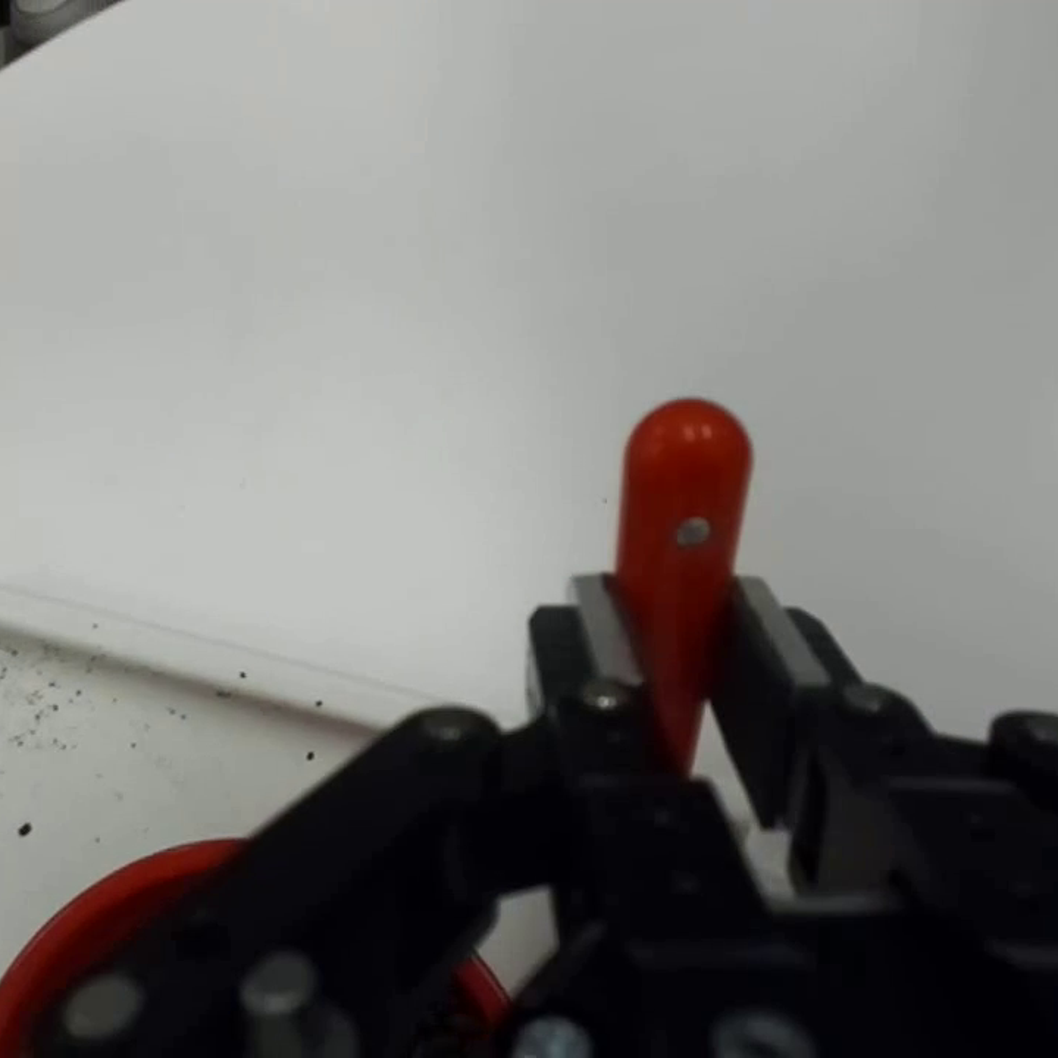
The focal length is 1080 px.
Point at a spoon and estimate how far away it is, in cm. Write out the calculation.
Location: (685, 487)
Edge pixels: (614, 571), (729, 589)
Size in pixels = √((729 - 614)² + (589 - 571)²) = 116 px
True size ≈ 1.7 cm
Depth = focal length × true size / size in pixels = 1080 × 1.7 / 116 = 15.8 cm
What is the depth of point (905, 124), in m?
0.341
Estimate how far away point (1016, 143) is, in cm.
33.3
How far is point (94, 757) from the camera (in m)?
0.352
